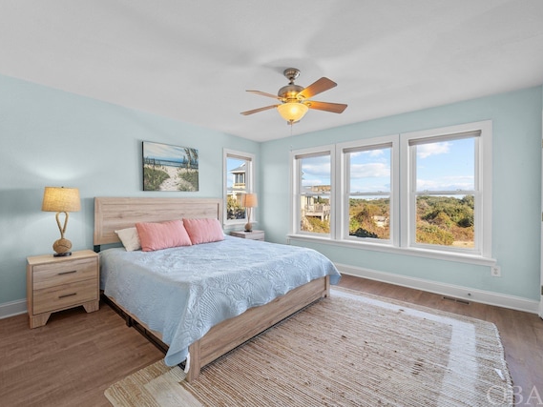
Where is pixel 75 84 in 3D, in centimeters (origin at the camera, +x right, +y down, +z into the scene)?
(-211, -129, 276)

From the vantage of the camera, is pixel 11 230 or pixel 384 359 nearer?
pixel 384 359

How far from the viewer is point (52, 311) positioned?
8.14ft

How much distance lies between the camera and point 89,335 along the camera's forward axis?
2302mm

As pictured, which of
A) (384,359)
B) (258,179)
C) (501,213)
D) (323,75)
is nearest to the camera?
(384,359)

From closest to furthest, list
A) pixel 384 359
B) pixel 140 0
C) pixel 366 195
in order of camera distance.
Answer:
pixel 140 0, pixel 384 359, pixel 366 195

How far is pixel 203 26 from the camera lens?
1878 millimetres

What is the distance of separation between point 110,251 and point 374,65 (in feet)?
11.2

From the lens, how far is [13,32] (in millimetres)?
1894

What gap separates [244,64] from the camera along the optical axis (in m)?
2.38

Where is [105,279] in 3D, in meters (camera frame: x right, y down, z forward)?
(-1.83, 0.84, 2.83)

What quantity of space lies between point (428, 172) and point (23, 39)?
4551 millimetres

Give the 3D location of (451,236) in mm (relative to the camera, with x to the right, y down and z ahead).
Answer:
(2395, 446, 3608)

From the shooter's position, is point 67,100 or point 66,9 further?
point 67,100

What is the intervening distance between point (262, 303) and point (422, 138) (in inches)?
123

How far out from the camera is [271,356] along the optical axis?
206 centimetres

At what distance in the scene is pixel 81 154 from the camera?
308 centimetres

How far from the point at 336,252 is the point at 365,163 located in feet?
5.06

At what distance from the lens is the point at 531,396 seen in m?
1.75

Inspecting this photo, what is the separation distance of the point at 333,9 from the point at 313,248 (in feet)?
11.9

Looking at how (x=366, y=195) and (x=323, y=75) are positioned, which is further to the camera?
(x=366, y=195)

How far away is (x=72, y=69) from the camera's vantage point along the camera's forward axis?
8.00ft

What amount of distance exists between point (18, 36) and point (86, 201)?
1.77 meters
